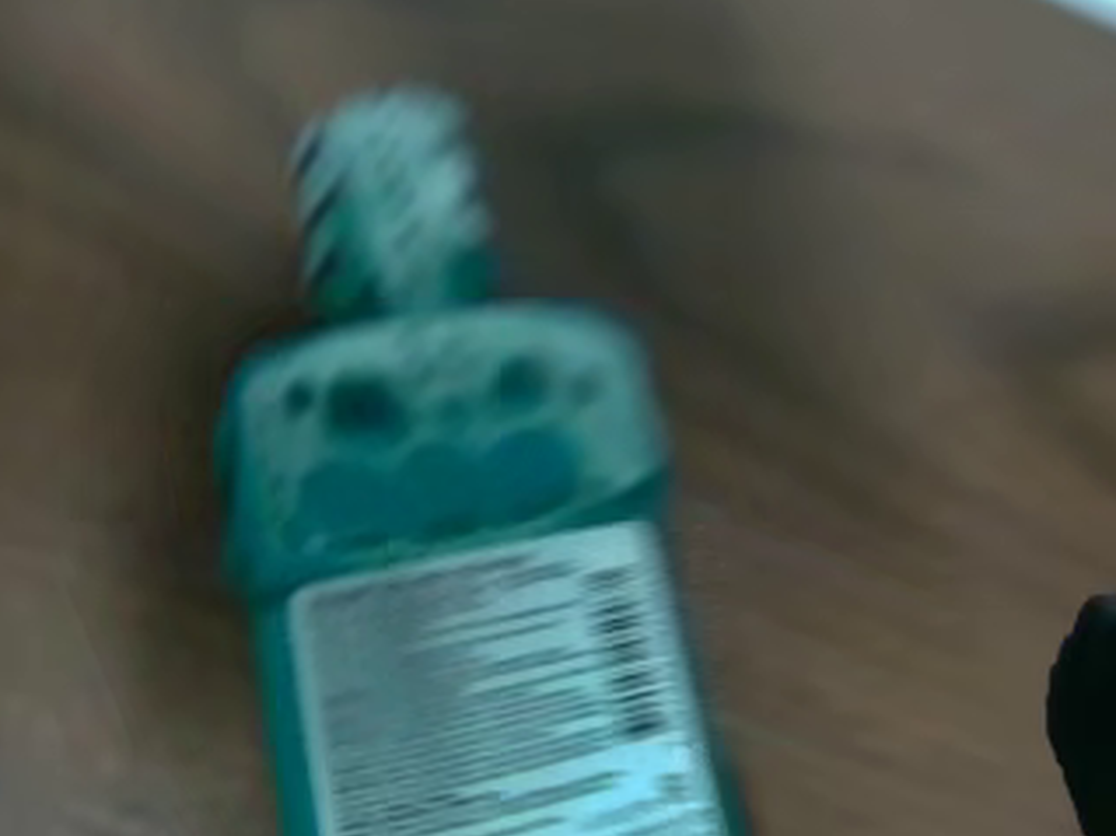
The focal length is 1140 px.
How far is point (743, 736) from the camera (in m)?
0.212
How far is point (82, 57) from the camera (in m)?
0.229
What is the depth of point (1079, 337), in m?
0.262
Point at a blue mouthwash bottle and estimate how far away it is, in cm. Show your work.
Pixel: (442, 431)
Edges: (228, 553), (665, 468)
Span in the image = √((665 − 228)² + (553 − 468)²) = 445 px
True span ≈ 6.8 cm
Distance from the camera = focal length × true span ÷ span in the image = 1140 × 6.8 ÷ 445 = 17.4 cm
